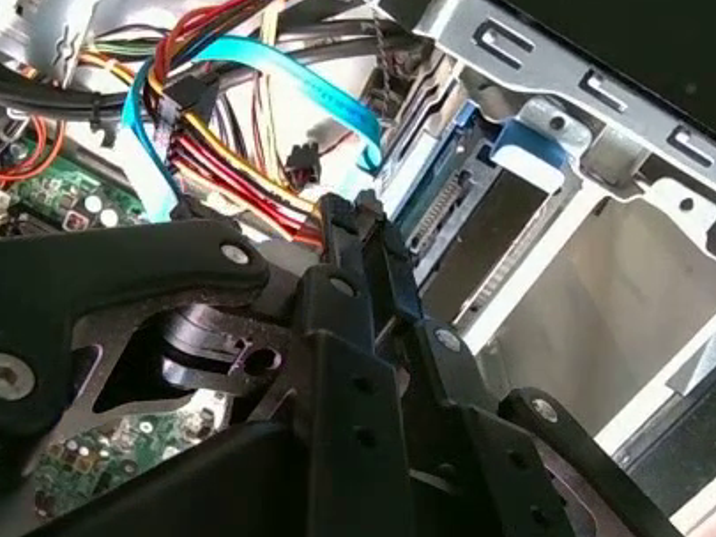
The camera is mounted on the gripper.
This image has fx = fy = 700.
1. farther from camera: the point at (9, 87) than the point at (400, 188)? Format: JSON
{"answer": true}
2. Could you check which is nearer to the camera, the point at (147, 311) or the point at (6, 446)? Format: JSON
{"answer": "point at (6, 446)"}
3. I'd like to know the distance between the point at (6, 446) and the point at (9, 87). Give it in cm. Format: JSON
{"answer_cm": 21.3}
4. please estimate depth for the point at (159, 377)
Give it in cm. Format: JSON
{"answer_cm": 10.5}
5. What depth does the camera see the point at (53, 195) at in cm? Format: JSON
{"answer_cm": 32.5}
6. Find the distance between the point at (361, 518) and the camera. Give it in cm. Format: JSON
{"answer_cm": 7.2}
